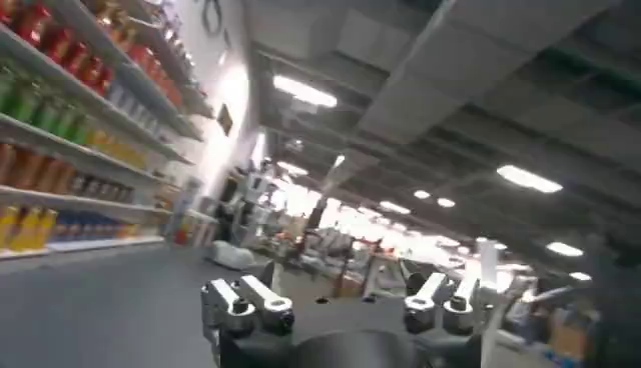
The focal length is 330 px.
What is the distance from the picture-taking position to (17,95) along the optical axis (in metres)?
1.51

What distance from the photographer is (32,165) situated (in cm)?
178.7

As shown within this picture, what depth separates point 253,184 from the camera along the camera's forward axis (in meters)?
5.46

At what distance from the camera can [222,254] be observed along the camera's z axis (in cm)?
518.9
